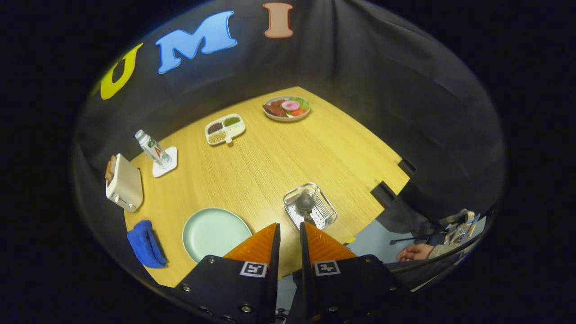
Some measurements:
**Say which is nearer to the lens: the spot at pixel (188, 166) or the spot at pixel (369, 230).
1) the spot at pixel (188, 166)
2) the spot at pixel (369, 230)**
1

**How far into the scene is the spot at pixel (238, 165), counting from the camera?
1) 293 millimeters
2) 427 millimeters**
2

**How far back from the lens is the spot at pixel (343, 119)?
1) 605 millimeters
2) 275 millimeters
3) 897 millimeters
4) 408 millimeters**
1

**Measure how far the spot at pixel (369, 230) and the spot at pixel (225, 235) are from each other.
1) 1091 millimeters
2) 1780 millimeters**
1

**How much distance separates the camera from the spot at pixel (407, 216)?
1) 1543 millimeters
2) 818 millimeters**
2

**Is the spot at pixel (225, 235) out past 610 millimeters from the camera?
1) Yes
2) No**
2

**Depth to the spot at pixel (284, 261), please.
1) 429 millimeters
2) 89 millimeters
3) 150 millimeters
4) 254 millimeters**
4

